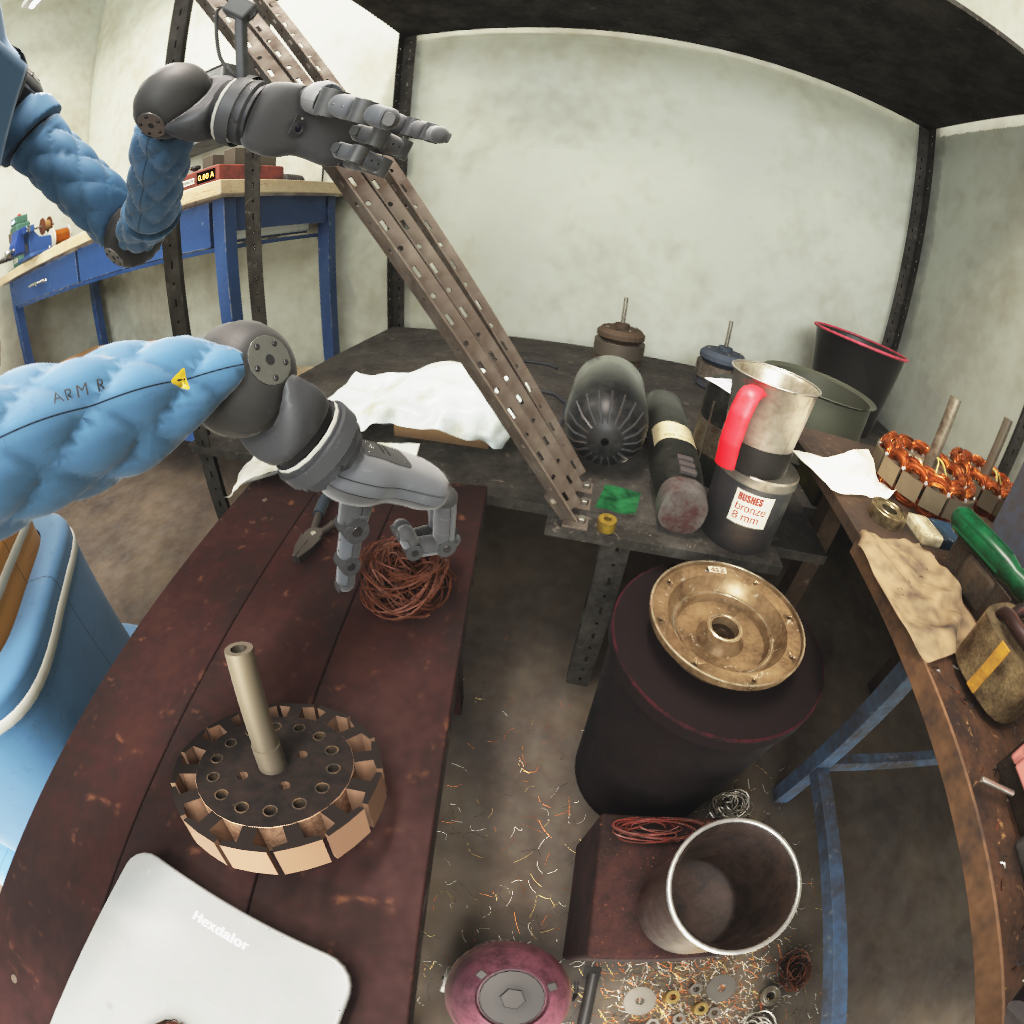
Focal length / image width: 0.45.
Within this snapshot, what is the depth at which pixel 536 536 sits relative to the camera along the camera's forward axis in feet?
3.96

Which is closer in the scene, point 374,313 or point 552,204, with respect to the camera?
point 552,204

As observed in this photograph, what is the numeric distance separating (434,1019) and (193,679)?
1.785 feet

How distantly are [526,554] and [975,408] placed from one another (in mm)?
1253

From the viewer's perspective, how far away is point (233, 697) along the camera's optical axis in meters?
0.31

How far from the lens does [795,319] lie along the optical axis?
45.46 inches

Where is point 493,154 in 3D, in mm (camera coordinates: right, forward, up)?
(-55, 1083, 1055)

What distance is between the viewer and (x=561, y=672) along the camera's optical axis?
0.86m

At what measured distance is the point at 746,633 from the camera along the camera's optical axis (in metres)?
0.48

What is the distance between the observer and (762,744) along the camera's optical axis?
37.8 cm

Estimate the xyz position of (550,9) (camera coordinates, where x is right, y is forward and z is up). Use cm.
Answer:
(10.0, 68.5, 130.3)

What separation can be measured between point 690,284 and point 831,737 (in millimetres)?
1213

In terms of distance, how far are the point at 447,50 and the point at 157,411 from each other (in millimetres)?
1530

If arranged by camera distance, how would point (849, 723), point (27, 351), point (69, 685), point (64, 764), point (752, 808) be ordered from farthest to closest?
1. point (27, 351)
2. point (752, 808)
3. point (849, 723)
4. point (69, 685)
5. point (64, 764)

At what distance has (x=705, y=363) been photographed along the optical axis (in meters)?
1.07

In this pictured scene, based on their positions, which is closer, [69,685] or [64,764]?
[64,764]

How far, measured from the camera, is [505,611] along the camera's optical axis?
0.98 m

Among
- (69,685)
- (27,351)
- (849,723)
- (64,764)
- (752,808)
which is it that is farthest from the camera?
(27,351)

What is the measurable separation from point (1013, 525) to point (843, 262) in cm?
118.3

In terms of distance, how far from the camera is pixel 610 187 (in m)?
1.08

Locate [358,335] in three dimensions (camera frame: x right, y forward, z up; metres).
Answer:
(-0.544, 1.499, 0.625)

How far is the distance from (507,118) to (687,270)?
0.70 m

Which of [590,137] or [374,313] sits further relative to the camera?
[374,313]
